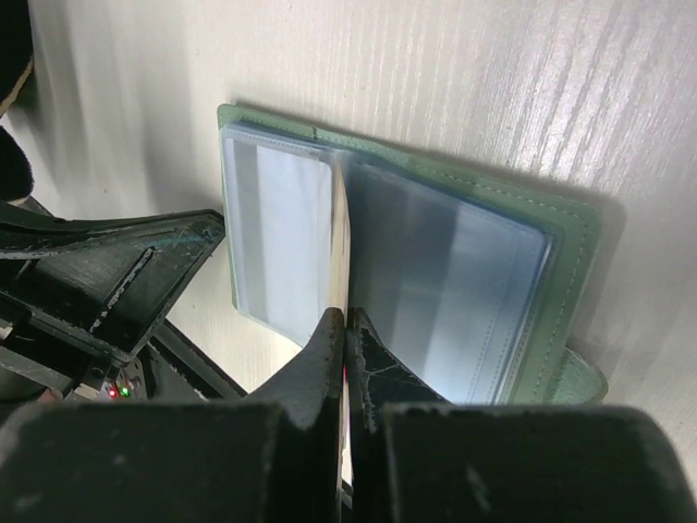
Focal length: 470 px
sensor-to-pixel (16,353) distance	203mm
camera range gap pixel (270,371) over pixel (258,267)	48mm
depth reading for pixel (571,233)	121mm
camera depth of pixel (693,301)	107mm
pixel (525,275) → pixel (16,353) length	210mm
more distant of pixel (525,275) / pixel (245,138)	pixel (245,138)
